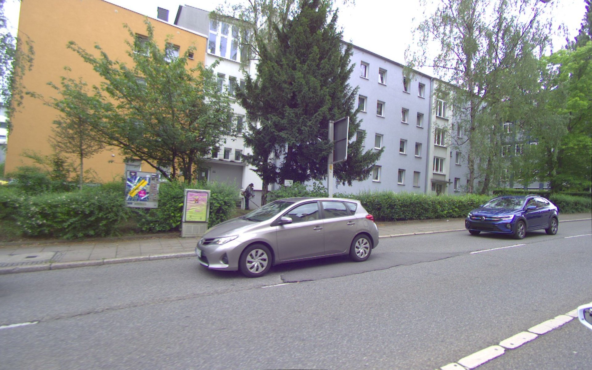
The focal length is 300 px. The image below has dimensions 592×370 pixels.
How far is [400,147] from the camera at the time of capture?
28.7m

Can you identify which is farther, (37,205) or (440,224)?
(440,224)

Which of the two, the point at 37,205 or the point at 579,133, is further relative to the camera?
the point at 579,133

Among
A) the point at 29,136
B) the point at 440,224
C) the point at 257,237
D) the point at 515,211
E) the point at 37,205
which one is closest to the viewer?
the point at 257,237

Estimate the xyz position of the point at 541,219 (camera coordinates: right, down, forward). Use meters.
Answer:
(9.33, 1.19, 11.62)

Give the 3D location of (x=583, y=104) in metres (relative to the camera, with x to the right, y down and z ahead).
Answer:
(24.00, -6.68, 25.51)

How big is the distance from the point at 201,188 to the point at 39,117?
15.6 metres

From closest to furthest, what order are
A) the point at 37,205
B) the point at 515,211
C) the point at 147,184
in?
the point at 37,205 → the point at 147,184 → the point at 515,211

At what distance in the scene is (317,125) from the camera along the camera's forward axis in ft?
40.5

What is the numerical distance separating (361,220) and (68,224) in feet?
25.1

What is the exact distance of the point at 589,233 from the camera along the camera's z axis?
11143 mm

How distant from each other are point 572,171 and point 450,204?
19254mm

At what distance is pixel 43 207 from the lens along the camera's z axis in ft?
25.1

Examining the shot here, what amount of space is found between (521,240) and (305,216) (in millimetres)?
7661

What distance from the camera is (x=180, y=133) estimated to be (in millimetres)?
10086

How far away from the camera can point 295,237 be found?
6179 mm

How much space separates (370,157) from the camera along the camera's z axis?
1441 centimetres

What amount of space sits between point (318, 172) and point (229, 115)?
485 cm

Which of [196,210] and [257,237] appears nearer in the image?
[257,237]

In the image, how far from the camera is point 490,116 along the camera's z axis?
1853 cm

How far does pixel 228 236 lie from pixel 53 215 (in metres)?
5.44

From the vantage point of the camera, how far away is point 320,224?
654cm

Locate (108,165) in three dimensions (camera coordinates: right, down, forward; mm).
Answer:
(-12407, -1340, 19802)
